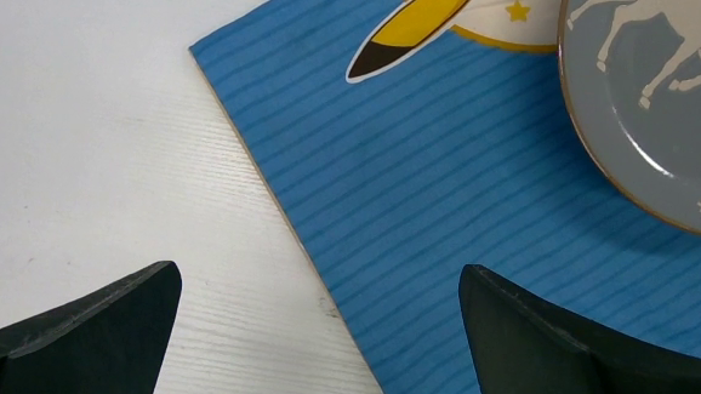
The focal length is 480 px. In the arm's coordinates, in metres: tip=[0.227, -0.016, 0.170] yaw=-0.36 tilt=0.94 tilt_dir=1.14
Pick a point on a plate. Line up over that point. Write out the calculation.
Plate: at (657, 79)
Spot straight below the gripper: (307, 258)
Gap right in the image ~ 0.182 m
Gap up in the image ~ 0.096 m
Image right, in the arm's axes = (cos(yaw), sin(yaw)) = (cos(-0.36), sin(-0.36)) = (0.936, -0.352)
Image up, in the arm's axes = (-sin(yaw), cos(yaw)) = (0.352, 0.936)
Move = gap right * image right + gap up * image up = 0.182 * (0.936, -0.352) + 0.096 * (0.352, 0.936) = (0.204, 0.026) m
New position = tip + move = (0.227, -0.016) + (0.204, 0.026) = (0.431, 0.010) m
Distance to move = sqrt(0.204**2 + 0.026**2) = 0.206 m
Lined up before moving (within 0.02 m)? 0.206 >= 0.02, so no
